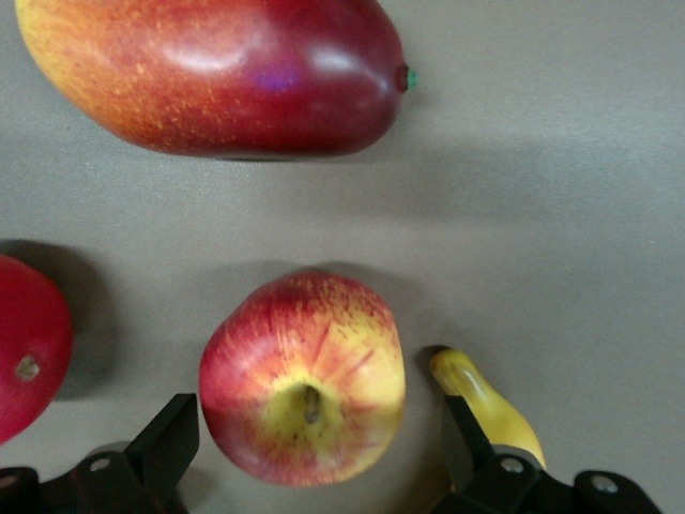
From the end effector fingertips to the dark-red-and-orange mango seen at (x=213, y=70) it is 128 millimetres.
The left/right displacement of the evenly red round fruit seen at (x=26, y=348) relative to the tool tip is 99 millimetres to the left.
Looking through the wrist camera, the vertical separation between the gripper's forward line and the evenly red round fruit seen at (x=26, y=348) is 35 millimetres up.
